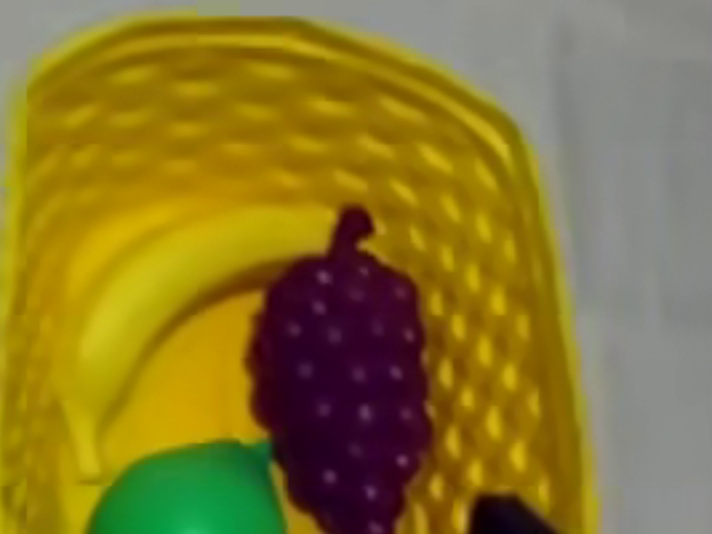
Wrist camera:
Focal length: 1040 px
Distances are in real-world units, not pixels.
What's the spatial distance between the spot at <30, 423> and the spot at <508, 412>? Tell me briefly.

I'd say 6.2 inches.

The spot at <593, 284> or the spot at <284, 417>: which one is farther away from the camera? Tell me briefly.

It's the spot at <593, 284>.

Distance from camera: which is greater, the spot at <30, 423> or the spot at <388, 150>? Tell me briefly.

I think the spot at <388, 150>.

What distance is the spot at <540, 492> from the camera at? Tell me briefly.

I'd estimate 12.7 inches.

